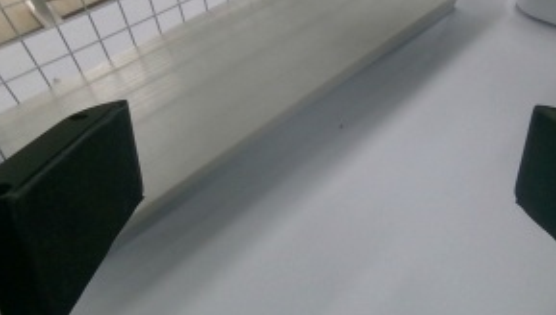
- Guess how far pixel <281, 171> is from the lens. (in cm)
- 28.7 cm
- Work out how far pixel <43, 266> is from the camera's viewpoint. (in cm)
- 7.1 cm
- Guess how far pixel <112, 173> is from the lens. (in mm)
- 90 mm
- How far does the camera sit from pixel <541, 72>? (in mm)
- 333 mm
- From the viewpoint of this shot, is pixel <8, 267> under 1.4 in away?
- No
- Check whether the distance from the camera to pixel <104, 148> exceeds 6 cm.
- Yes
